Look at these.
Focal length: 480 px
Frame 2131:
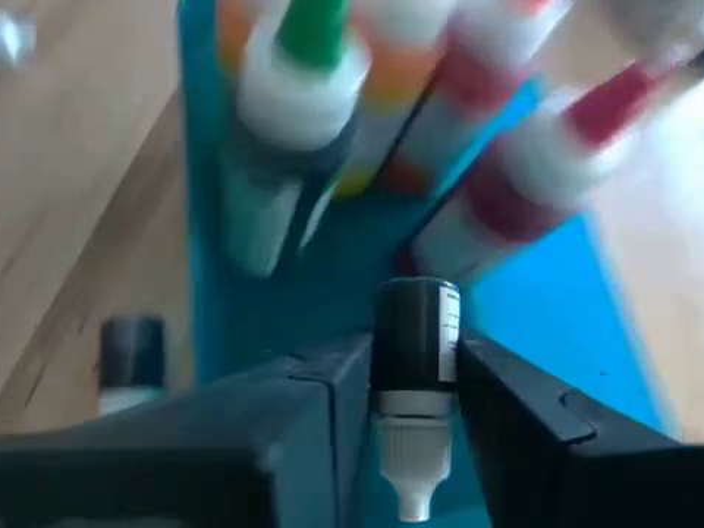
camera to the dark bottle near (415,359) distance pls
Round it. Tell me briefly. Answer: Maybe 10 cm.
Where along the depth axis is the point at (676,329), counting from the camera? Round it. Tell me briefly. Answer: 24 cm or so.
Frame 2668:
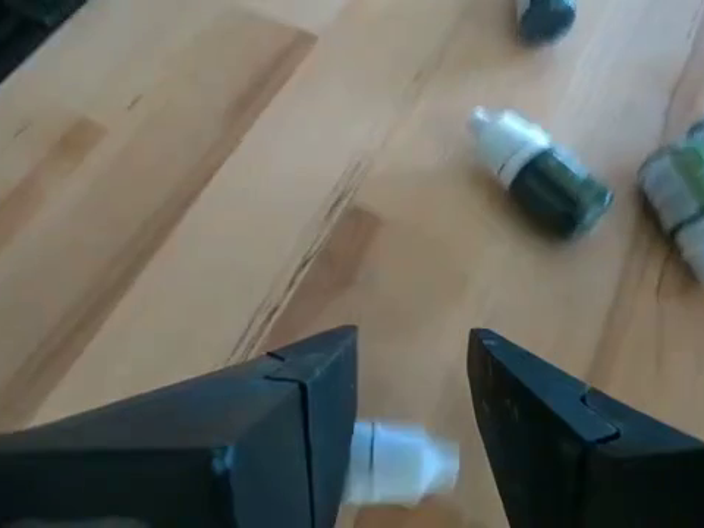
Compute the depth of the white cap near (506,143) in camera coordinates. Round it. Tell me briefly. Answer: About 14 cm.
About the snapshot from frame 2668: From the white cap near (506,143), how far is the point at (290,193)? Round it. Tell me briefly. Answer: About 7 cm, straight-line.
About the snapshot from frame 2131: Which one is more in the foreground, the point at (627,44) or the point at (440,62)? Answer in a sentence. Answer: That would be the point at (440,62).
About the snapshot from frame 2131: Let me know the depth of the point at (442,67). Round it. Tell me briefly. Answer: Maybe 16 cm.
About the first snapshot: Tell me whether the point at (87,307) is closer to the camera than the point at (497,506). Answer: No
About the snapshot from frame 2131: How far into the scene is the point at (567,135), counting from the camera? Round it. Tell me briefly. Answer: 12 cm from the camera.
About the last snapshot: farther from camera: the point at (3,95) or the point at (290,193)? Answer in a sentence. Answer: The more distant is the point at (3,95).
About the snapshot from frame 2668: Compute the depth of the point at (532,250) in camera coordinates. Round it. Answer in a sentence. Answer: It's 14 cm away.
